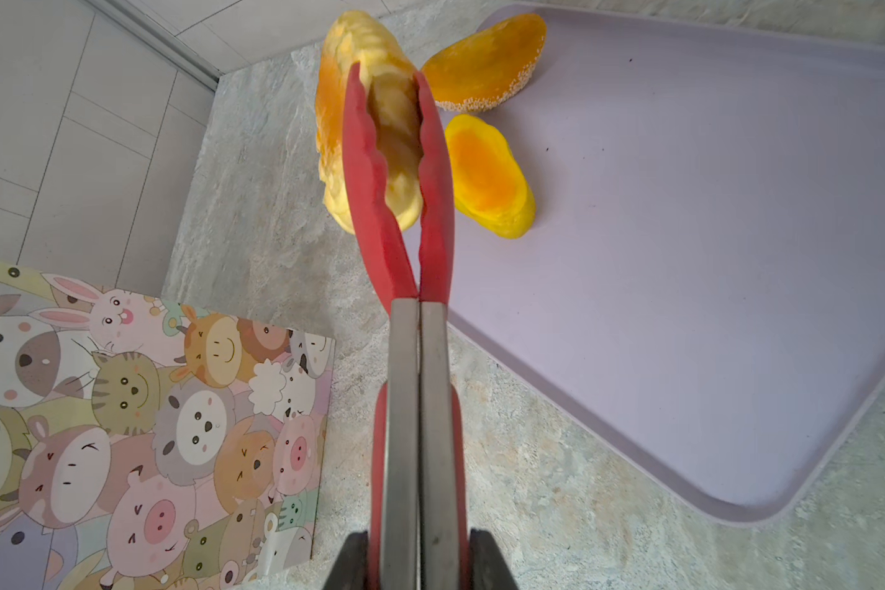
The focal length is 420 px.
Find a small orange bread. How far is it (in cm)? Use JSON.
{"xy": [484, 68], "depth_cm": 34.8}
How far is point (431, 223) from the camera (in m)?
0.123
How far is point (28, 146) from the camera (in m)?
0.591
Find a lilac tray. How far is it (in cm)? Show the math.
Location: (777, 187)
Edge pixels: (707, 514), (768, 33)
Span in the image = sqrt((768 - 707)^2 + (514 - 33)^2) = 485 px
True span ≈ 29.3 cm
Depth = focal length * true span / span in the image = 420 * 29.3 / 485 = 25.4 cm
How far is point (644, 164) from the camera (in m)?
0.309
